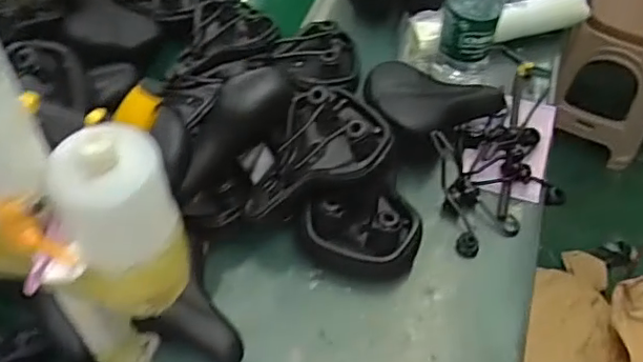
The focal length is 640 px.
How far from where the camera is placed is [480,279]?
991 millimetres

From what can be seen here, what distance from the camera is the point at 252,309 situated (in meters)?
0.943

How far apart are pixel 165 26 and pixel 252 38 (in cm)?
18.3

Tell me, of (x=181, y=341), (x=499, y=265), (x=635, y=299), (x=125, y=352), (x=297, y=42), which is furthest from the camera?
(x=635, y=299)

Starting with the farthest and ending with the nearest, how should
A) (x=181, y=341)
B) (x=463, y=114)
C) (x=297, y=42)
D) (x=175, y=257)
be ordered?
(x=297, y=42)
(x=463, y=114)
(x=181, y=341)
(x=175, y=257)

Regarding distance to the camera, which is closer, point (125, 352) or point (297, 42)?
point (125, 352)

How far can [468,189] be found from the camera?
106.4 centimetres

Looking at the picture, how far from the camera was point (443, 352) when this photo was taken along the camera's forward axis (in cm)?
91.1

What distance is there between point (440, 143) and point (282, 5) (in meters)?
0.569

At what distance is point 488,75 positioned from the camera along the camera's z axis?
4.214 feet

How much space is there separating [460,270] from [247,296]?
13.18 inches

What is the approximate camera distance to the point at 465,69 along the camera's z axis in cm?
126.3

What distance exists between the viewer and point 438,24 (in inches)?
49.03

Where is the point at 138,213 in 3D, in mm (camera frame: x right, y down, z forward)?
(-165, 29, 575)

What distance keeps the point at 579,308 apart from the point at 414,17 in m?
0.846

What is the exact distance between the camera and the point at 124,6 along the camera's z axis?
1.271 meters

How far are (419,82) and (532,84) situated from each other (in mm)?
258

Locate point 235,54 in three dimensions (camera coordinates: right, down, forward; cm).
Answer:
(-16.4, -24.3, 122.2)

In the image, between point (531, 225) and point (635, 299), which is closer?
point (531, 225)

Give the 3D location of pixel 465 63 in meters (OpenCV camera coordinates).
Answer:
(0.286, -0.232, 1.261)

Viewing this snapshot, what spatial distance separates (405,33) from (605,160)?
44.12 inches

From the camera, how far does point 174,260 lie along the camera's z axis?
646 mm

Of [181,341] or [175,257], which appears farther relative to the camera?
[181,341]
